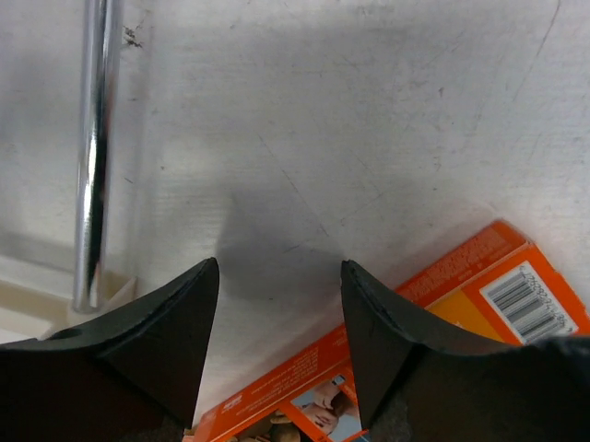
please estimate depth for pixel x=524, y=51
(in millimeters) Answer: Estimated at 117 mm.
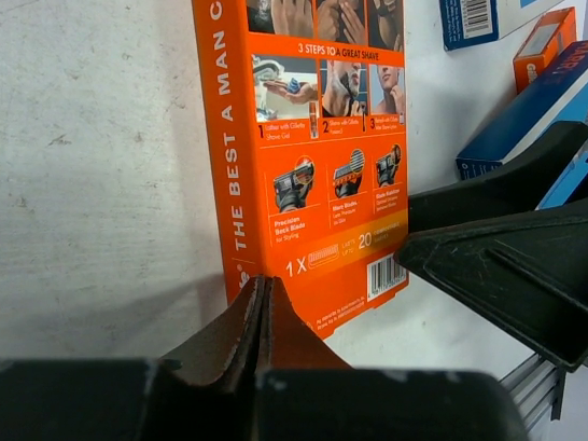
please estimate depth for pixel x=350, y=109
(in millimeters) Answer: Estimated at 172 mm.
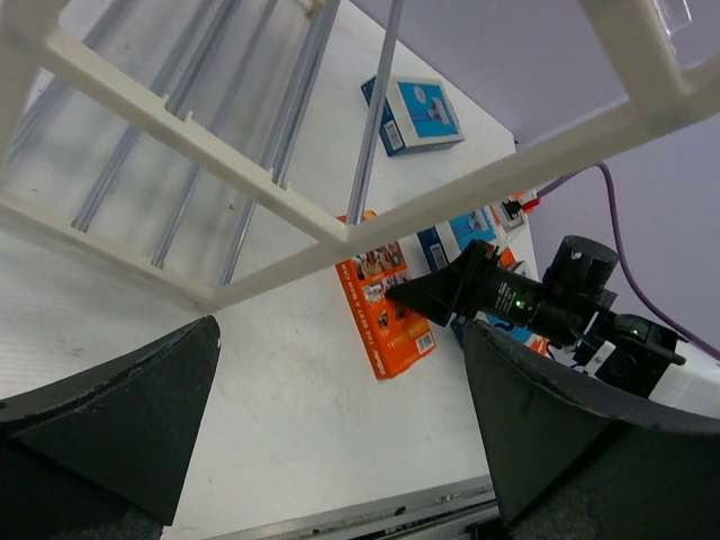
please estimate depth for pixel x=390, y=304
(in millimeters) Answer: Estimated at 526 mm.
